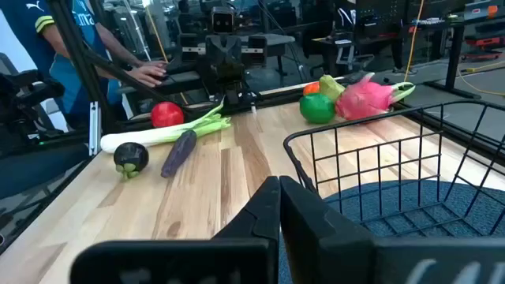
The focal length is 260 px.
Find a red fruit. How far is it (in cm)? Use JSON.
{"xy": [167, 117], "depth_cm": 65.5}
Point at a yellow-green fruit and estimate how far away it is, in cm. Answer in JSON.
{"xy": [332, 89], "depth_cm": 59.9}
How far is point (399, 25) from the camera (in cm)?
222.1
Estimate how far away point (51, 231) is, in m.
0.383
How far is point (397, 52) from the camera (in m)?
3.266
